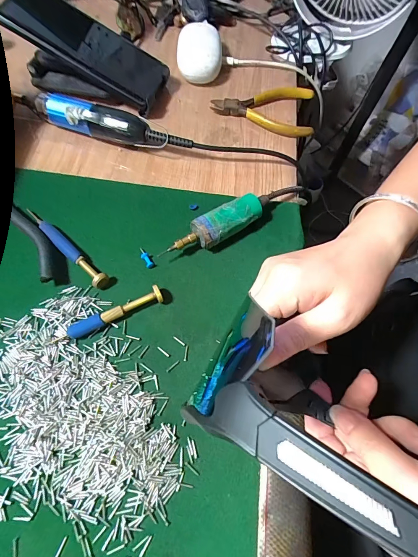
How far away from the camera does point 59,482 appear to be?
21.1cm

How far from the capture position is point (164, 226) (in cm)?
30.6

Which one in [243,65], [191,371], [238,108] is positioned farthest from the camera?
[243,65]

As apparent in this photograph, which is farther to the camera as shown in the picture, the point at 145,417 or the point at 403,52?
the point at 403,52

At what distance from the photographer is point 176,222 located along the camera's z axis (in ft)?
1.010

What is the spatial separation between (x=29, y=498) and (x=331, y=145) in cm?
139.5

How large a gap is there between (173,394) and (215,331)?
0.195ft

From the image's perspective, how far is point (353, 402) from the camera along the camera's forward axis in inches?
7.96

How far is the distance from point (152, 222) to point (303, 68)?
0.317 m

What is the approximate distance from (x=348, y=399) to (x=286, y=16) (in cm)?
51.7

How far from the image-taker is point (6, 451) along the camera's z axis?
0.715ft

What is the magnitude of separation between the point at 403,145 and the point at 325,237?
0.434 m

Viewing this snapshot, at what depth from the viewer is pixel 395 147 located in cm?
116.6

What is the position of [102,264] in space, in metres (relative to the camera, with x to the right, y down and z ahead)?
(-0.097, -0.013, 0.285)

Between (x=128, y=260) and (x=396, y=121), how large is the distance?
123.0 cm

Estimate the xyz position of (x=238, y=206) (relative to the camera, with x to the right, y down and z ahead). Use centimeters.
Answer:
(2.7, -6.5, 28.3)

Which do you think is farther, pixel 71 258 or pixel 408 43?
pixel 408 43

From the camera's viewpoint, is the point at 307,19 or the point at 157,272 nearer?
the point at 157,272

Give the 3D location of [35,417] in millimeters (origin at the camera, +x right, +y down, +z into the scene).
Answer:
(-125, 100, 226)

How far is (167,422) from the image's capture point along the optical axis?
23.0cm

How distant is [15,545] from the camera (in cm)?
19.7

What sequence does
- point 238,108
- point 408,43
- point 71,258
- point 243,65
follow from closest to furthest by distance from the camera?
1. point 71,258
2. point 238,108
3. point 243,65
4. point 408,43

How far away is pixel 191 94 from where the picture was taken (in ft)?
1.301
